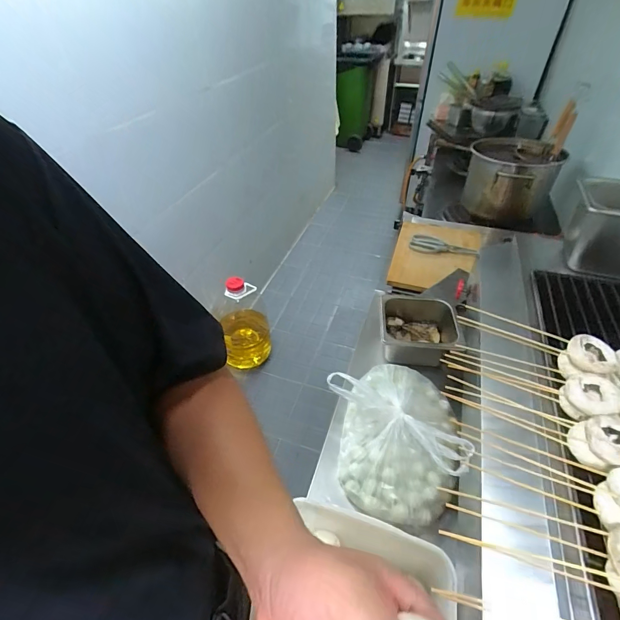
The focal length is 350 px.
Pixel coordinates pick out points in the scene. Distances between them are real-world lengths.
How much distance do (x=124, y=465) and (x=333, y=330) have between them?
5.337 feet

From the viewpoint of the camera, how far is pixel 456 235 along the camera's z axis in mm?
1080

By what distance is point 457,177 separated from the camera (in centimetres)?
163.3

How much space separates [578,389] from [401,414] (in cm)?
25.9

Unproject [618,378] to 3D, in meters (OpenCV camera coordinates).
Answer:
(0.384, 0.086, 0.434)

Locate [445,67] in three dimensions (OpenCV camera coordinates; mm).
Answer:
(706, -1259, 1806)

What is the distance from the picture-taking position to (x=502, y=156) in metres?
1.198

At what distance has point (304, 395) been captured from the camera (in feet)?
5.312

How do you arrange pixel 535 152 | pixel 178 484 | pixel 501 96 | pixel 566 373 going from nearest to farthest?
pixel 178 484 < pixel 566 373 < pixel 535 152 < pixel 501 96

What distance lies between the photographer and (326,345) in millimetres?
1817

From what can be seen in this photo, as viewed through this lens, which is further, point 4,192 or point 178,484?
point 178,484

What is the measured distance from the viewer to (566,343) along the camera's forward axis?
46.7cm

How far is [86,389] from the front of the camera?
29.2 cm

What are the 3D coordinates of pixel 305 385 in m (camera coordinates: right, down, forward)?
(-0.020, 0.356, 1.642)

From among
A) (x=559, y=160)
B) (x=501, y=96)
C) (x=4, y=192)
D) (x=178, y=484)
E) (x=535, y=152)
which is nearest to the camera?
(x=4, y=192)

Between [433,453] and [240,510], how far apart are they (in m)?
0.367

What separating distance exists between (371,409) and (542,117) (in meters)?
1.706

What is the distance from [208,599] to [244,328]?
146.4 centimetres

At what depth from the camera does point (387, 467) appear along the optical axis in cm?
58.3

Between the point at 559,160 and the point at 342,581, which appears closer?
the point at 342,581

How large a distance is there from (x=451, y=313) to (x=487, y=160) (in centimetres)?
64.2

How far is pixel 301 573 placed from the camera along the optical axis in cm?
19.0

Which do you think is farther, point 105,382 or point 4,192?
point 105,382
